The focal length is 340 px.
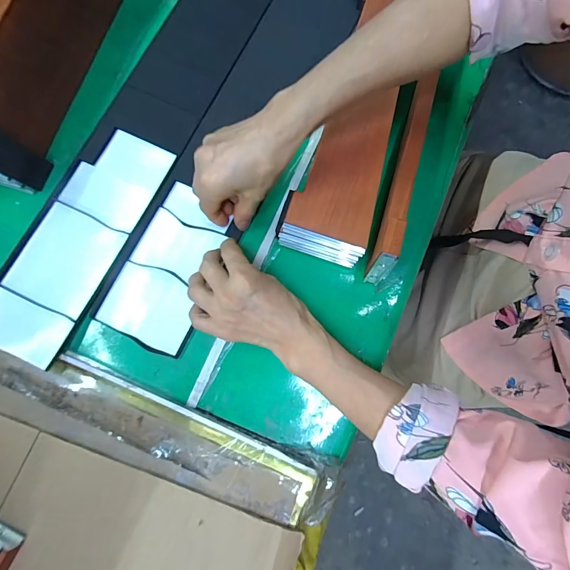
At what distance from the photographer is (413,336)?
1.477ft

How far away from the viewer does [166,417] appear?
0.332m

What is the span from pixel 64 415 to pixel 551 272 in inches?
16.62

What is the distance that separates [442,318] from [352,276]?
0.601ft

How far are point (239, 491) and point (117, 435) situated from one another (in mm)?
124

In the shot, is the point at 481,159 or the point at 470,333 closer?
the point at 470,333

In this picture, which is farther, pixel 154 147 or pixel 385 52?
pixel 154 147

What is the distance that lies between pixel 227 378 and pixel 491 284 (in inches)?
12.23

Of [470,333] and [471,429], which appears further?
[470,333]

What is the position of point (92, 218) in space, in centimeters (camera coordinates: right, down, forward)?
(-19.6, -7.0, 36.7)

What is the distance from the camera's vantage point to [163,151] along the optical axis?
14.70 inches

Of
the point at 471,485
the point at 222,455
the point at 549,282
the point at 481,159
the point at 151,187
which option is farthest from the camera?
the point at 481,159

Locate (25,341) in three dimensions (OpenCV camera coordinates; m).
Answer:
(-0.243, 0.052, 0.350)

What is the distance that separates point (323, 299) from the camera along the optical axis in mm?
339

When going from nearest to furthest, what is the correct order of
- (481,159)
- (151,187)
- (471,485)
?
(471,485) < (151,187) < (481,159)

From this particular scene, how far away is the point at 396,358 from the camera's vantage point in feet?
1.540

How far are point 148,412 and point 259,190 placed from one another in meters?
0.231

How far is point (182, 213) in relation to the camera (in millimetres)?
361

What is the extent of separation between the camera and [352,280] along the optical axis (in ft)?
1.117

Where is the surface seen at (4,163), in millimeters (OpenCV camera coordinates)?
(-262, -116, 343)

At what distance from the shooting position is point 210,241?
354 millimetres

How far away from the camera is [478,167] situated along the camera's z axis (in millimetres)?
447

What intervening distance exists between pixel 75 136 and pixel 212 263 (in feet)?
0.759
